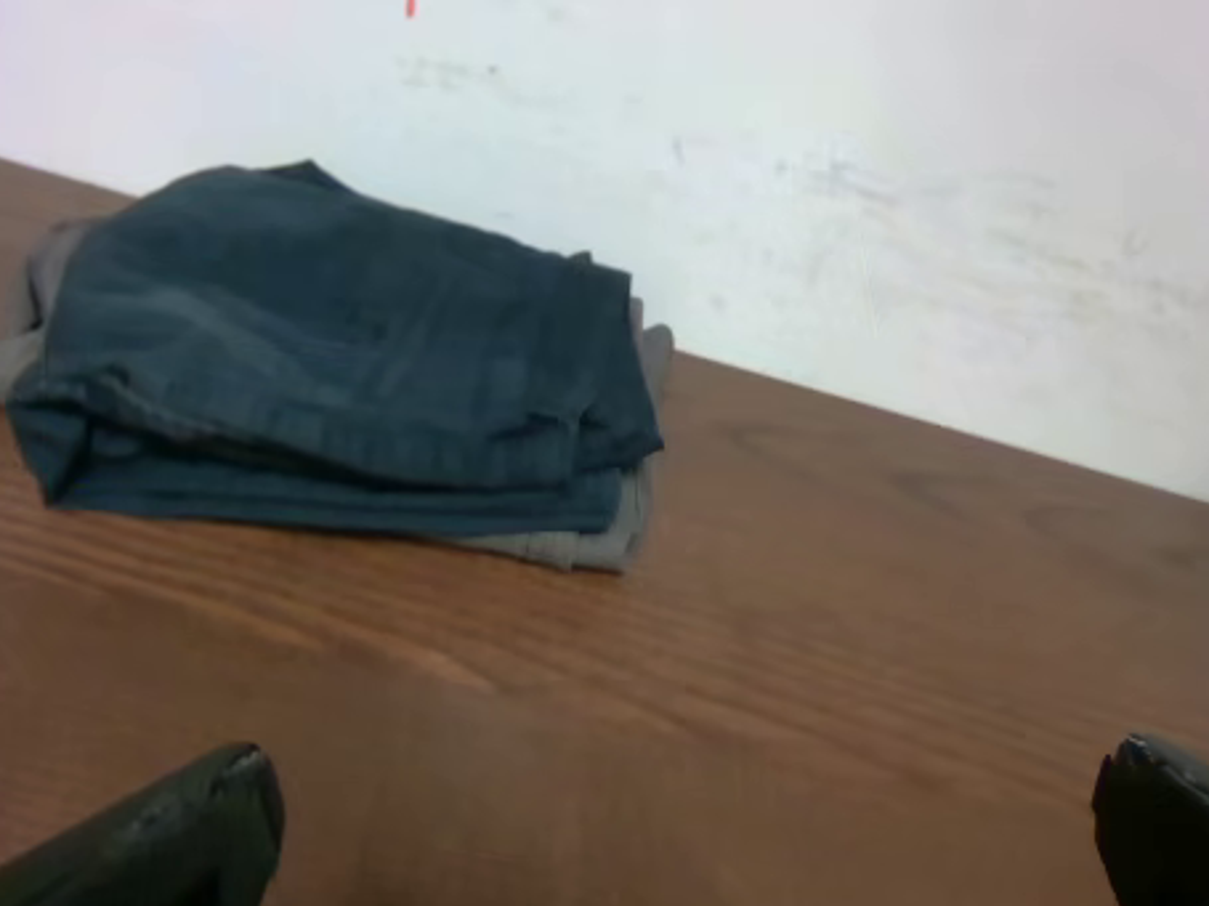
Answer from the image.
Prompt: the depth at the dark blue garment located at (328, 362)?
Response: In this image, the depth of the dark blue garment located at (328, 362) is roughly 38.2 centimetres.

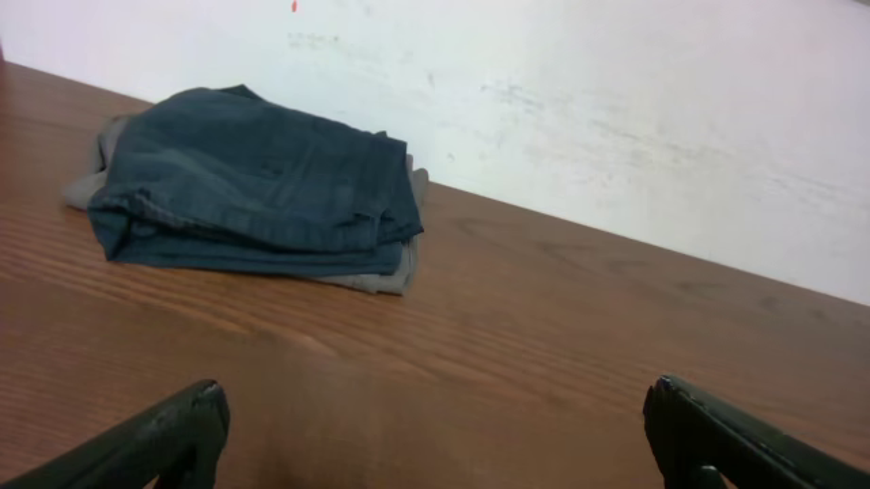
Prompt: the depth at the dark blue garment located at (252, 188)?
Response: In this image, the depth of the dark blue garment located at (252, 188) is roughly 38.0 centimetres.

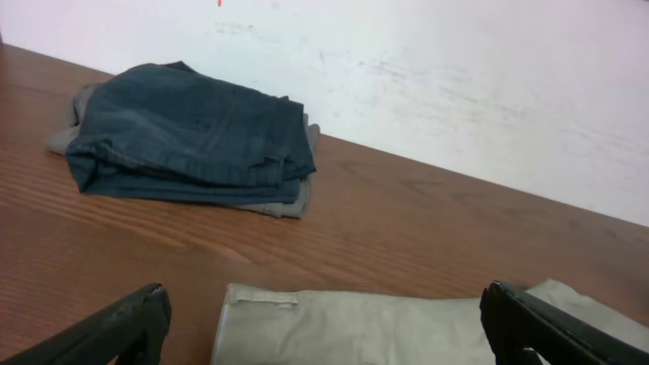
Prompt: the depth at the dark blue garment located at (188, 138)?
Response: In this image, the depth of the dark blue garment located at (188, 138) is roughly 38.2 centimetres.

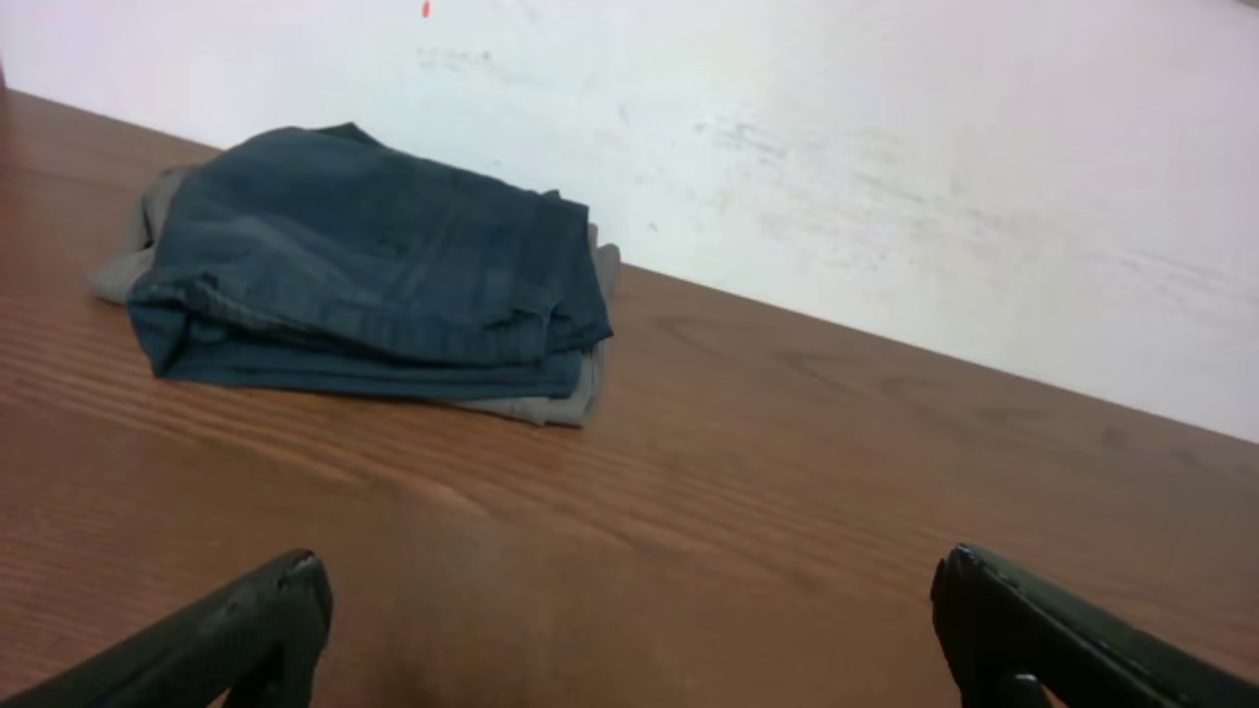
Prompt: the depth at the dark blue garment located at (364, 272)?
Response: In this image, the depth of the dark blue garment located at (364, 272) is roughly 38.0 centimetres.

